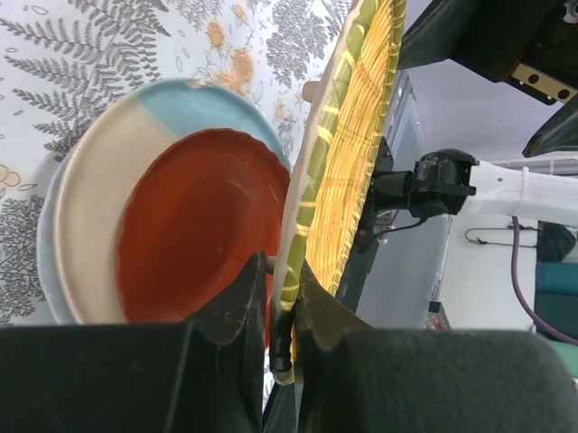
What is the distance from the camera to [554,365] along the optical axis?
3.1 centimetres

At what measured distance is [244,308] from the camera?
88mm

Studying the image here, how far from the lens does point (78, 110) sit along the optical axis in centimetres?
22.7

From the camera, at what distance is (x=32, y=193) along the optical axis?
0.208m

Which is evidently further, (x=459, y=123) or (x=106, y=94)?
(x=459, y=123)

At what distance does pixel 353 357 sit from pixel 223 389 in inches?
1.09

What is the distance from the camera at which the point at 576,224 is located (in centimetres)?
42.9

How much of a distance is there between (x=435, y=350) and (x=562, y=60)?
0.886 ft

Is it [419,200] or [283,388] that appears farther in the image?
[419,200]

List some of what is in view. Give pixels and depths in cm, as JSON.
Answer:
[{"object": "red-brown plate", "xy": [198, 225], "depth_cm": 24.5}, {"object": "teal-blue plate", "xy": [198, 98], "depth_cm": 24.6}, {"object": "yellow woven plate", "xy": [357, 152], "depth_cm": 21.9}]

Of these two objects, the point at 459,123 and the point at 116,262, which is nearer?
the point at 116,262

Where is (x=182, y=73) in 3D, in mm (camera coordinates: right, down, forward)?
(-82, -121, 290)

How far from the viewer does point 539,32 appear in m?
0.218

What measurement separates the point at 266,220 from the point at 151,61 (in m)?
0.153

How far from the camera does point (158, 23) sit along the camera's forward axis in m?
0.271

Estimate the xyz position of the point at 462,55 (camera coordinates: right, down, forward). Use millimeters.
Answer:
(126, -115, 244)

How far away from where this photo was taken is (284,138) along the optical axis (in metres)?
0.400

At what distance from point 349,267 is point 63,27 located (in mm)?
433
